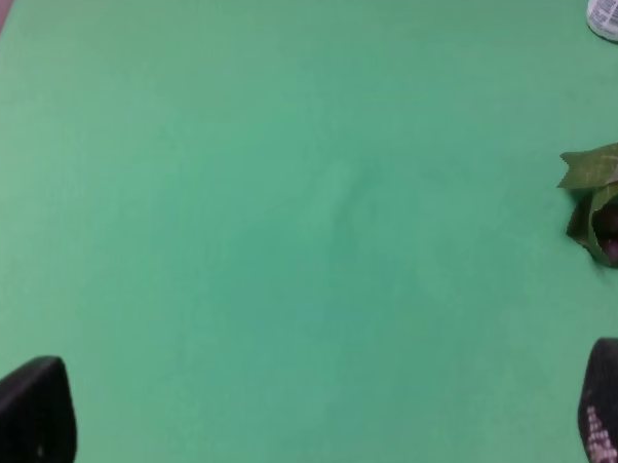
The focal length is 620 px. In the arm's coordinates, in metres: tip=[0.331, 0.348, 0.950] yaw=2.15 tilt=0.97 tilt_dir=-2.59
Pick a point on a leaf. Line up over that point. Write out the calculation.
Leaf: pixel (596, 188)
Spot straight below the gripper: below the picture
Offset right in the picture ~ 0.185 m
Offset up in the picture ~ 0.190 m
Picture right, in the arm's axes = (cos(yaw), sin(yaw)) = (cos(2.15), sin(2.15)) = (-0.547, 0.837)
Picture up, in the arm's axes = (-sin(yaw), cos(yaw)) = (-0.837, -0.547)
Move = offset right * picture right + offset up * picture up = 0.185 * (-0.547, 0.837) + 0.190 * (-0.837, -0.547) = (-0.260, 0.051) m
Goal = tip + move = (0.331, 0.348) + (-0.260, 0.051) = (0.071, 0.399) m
Length of the move = sqrt((-0.260)**2 + 0.051**2) = 0.265 m
Already lined up (within 0.02 m)? 0.265 >= 0.02, so no
